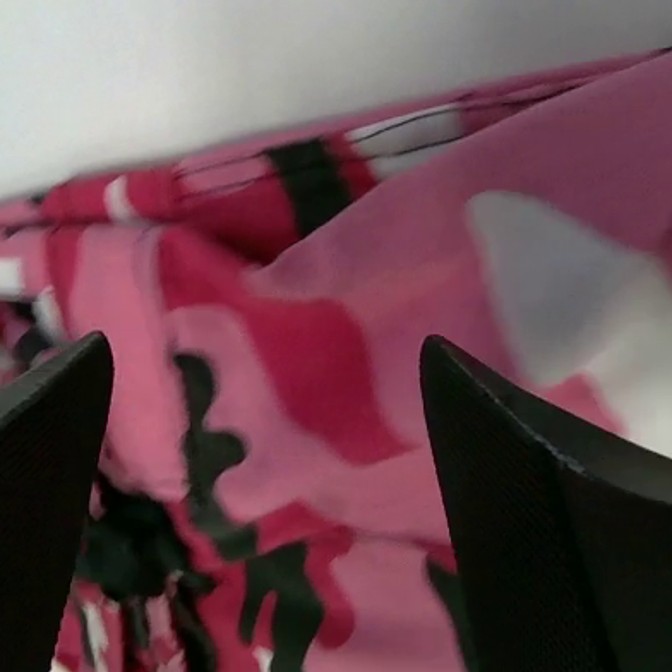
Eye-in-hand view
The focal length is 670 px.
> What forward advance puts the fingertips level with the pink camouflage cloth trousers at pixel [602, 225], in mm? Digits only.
10
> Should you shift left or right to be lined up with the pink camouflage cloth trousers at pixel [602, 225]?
right
